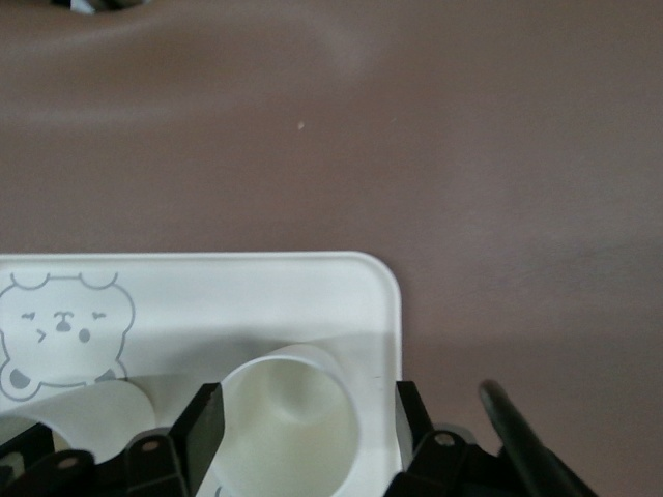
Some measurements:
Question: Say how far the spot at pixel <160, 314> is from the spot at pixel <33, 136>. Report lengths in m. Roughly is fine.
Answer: Estimated: 0.16 m.

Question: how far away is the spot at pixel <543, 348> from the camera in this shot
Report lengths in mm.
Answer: I'd say 270 mm.

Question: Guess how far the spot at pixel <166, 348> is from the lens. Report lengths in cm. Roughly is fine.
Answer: Estimated at 28 cm.

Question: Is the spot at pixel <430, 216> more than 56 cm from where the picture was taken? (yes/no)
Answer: no

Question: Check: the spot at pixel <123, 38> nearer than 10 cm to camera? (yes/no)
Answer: no

